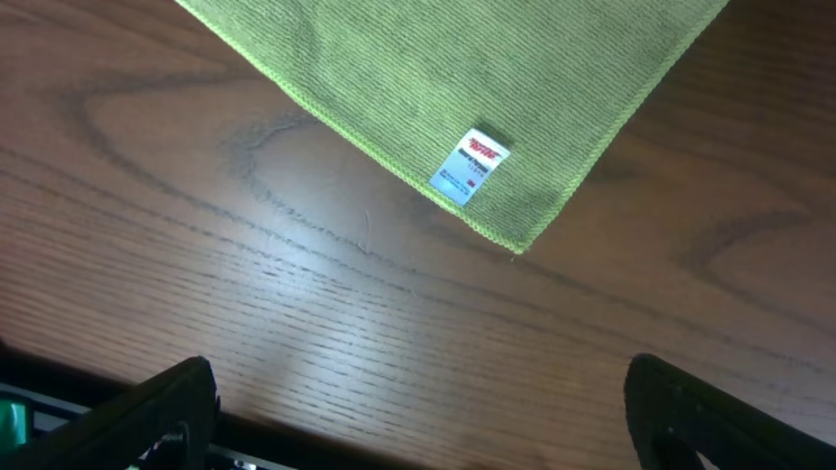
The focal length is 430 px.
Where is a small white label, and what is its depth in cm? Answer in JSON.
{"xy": [477, 156], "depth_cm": 20.4}
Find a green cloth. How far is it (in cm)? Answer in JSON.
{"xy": [410, 71], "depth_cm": 19.9}
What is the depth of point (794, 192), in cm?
19.7
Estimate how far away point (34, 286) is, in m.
0.254
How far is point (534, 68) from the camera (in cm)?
19.4
